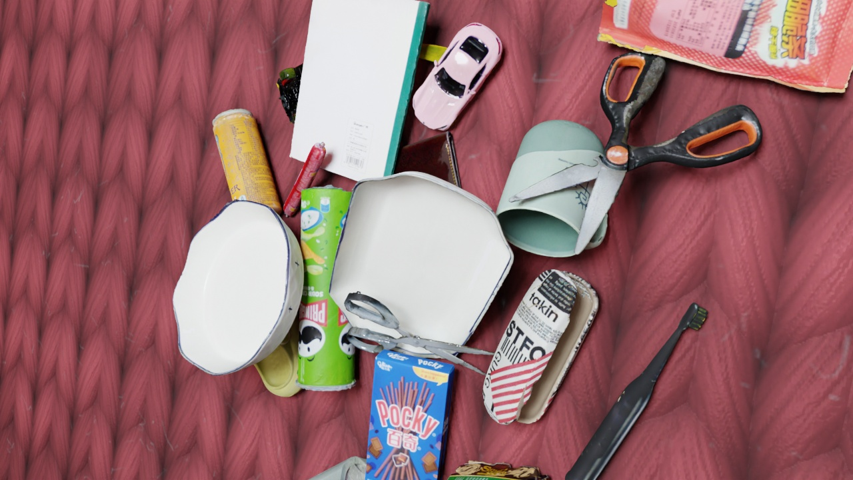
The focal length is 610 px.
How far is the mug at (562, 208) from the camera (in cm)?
57.2
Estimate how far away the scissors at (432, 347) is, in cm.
66.2
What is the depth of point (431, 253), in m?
0.599
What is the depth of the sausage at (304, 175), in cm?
75.0
